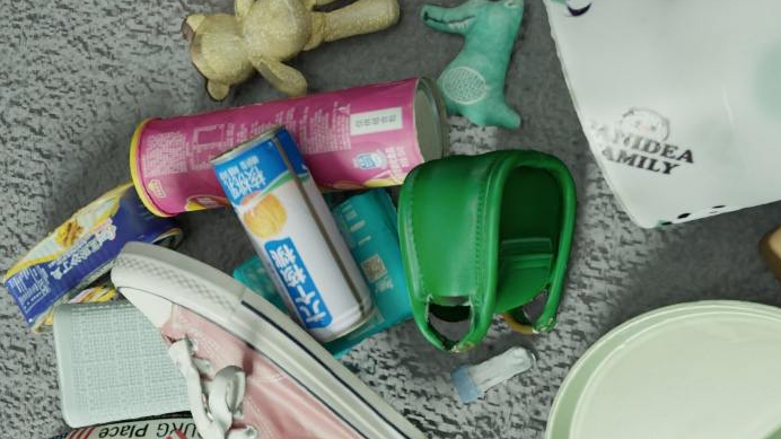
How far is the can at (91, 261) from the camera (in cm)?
78.4
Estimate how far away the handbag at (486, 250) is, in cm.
64.2
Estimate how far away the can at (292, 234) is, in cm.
65.6
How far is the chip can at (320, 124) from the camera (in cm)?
70.6
